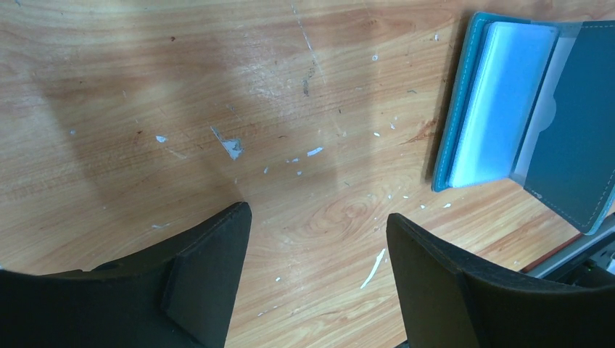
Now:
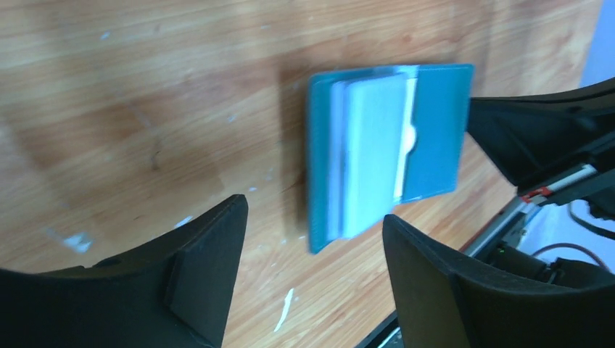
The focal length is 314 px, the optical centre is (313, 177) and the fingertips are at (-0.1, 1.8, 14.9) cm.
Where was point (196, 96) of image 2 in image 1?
[353, 28]
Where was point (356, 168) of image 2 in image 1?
[475, 119]
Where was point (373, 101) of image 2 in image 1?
[511, 48]
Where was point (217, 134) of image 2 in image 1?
[361, 70]
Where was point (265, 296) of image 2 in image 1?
[361, 249]
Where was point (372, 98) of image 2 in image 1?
[511, 45]
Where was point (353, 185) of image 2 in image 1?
[468, 134]
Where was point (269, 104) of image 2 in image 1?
[409, 50]
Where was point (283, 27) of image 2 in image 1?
out of view
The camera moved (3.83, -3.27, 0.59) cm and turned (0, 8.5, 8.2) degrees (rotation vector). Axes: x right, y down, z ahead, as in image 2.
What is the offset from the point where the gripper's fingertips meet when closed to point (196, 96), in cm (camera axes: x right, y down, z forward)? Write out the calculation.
Same point in image 1: (353, 28)
Lens distortion: small
Without the rotation = (353, 28) rotated by (0, -8.5, -8.2) degrees = (285, 28)
Disparity in x = 285 − 196 = 89 px
Pixels from centre = 285 − 313 = -28 px
Depth = (focal length × move right − pixels from centre × move ahead) ÷ disparity = (314 × 3.83 − (-28) × 0.59) ÷ 89 = (1202.62 − (-16.52)) ÷ 89 = 1219.14 ÷ 89 = 13.7 cm
Right of the camera = (x − centre x) × depth ÷ focal length = (196 − 313) × 13.7 ÷ 314 = -5.1 cm
Down from the camera = (y − centre y) × depth ÷ focal length = (96 − 177) × 13.7 ÷ 314 = -3.5 cm
From the fingertips = (right, down, depth) − fingertips = (-5.1, -3.5, 13.7) − (-0.1, 1.8, 14.9) = (-5.0, -5.3, -1.2) cm
Is that point where the fingertips would close? no
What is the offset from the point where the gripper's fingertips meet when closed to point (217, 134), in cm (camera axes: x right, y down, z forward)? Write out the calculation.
Same point in image 1: (361, 70)
Lens distortion: small
Without the rotation = (361, 70) rotated by (0, -8.5, -8.2) degrees = (299, 68)
Disparity in x = 299 − 217 = 82 px
Pixels from centre = 299 − 313 = -14 px
Depth = (focal length × move right − pixels from centre × move ahead) ÷ disparity = (314 × 3.83 − (-14) × 0.59) ÷ 82 = (1202.62 − (-8.26)) ÷ 82 = 1210.88 ÷ 82 = 14.8 cm
Right of the camera = (x − centre x) × depth ÷ focal length = (217 − 313) × 14.8 ÷ 314 = -4.5 cm
Down from the camera = (y − centre y) × depth ÷ focal length = (134 − 177) × 14.8 ÷ 314 = -2.0 cm
From the fingertips = (right, down, depth) − fingertips = (-4.5, -2.0, 14.8) − (-0.1, 1.8, 14.9) = (-4.4, -3.8, -0.1) cm
Is that point where the fingertips would close? no
